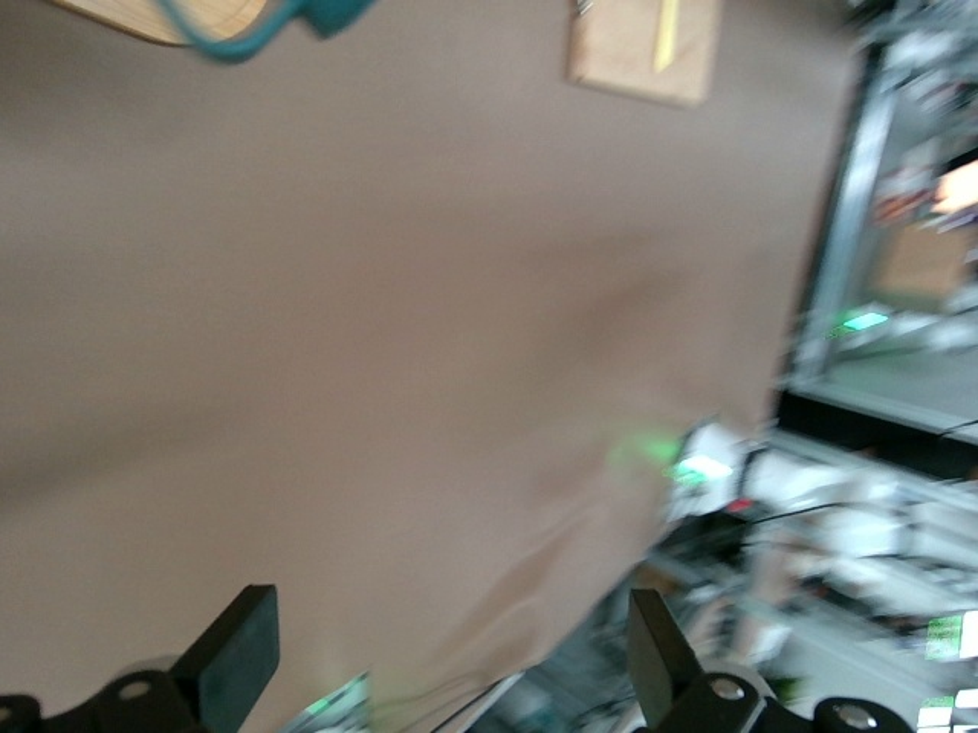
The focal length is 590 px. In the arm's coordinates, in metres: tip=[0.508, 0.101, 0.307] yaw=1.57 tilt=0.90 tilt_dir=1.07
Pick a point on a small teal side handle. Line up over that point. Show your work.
Small teal side handle: at (233, 49)
Where the gripper would land: (83, 326)
Error right in the picture ≈ 0.113 m
Error up in the picture ≈ 0.146 m
Picture right, in the arm's axes = (cos(yaw), sin(yaw)) = (cos(1.57), sin(1.57)) = (0.001, 1.000)
Picture up, in the arm's axes = (-sin(yaw), cos(yaw)) = (-1.000, 0.001)
Move = error right * picture right + error up * picture up = 0.113 * (0.001, 1.000) + 0.146 * (-1.000, 0.001) = (-0.146, 0.113) m
Goal = tip + move = (0.508, 0.101) + (-0.146, 0.113) = (0.362, 0.214) m
Length of the move = sqrt((-0.146)^2 + 0.113^2) = 0.185 m
Lined up before moving (within 0.02 m)? 0.185 >= 0.02, so no
